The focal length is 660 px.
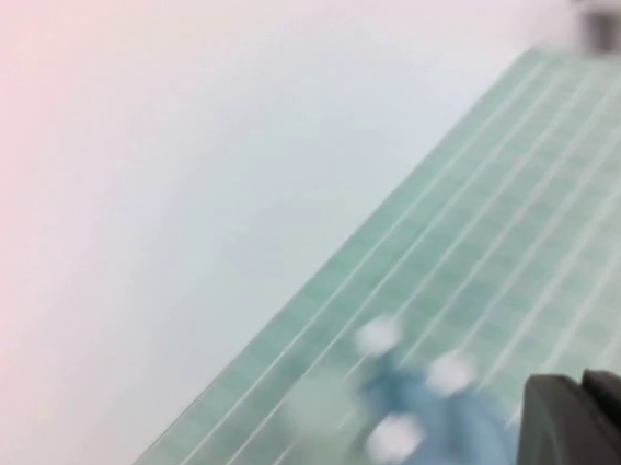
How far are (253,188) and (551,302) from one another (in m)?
0.301

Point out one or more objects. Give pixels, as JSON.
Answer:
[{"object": "stand", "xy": [438, 450]}]

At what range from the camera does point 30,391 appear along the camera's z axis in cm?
48.4

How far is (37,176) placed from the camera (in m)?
0.438

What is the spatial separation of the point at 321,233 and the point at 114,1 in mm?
321

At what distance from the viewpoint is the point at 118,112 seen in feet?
1.533

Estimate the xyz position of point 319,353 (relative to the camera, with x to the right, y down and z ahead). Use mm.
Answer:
(9, 118, 645)

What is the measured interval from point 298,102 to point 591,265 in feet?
1.070

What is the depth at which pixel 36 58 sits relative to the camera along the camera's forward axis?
16.24 inches

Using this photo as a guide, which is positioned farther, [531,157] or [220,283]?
[531,157]

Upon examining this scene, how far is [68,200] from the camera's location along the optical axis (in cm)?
46.1

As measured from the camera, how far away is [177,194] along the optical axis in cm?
53.0

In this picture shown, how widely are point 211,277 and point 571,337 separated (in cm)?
32.7

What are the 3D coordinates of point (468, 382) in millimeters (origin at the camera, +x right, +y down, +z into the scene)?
(136, 130, 571)

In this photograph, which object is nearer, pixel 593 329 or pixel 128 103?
pixel 128 103

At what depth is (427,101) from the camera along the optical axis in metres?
0.757

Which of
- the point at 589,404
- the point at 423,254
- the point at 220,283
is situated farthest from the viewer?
the point at 423,254

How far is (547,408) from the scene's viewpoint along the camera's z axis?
0.100m
